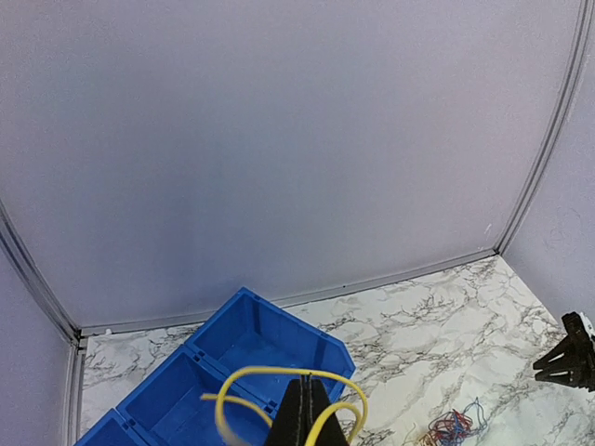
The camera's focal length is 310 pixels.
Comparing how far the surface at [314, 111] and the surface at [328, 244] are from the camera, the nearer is the surface at [314, 111].
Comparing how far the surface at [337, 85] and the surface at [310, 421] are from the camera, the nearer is the surface at [310, 421].
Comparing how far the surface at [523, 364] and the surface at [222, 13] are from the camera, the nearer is the surface at [222, 13].
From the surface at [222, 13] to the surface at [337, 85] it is 19.0 centimeters.
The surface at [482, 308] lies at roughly 66.6 centimeters from the camera.
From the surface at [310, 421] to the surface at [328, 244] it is 55.2 centimeters.
